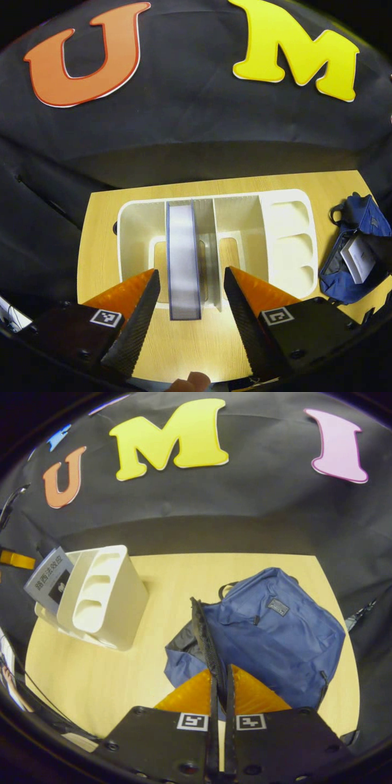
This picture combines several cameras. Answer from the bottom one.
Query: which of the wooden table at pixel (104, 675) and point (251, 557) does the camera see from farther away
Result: Point (251, 557).
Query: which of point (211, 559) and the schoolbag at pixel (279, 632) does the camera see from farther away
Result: Point (211, 559).
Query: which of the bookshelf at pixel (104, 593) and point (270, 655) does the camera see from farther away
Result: The bookshelf at pixel (104, 593).
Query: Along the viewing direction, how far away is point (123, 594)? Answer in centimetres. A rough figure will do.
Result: 39 cm.
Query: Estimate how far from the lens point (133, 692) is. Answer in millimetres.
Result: 337 mm.
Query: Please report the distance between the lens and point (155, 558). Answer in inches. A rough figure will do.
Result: 26 in.
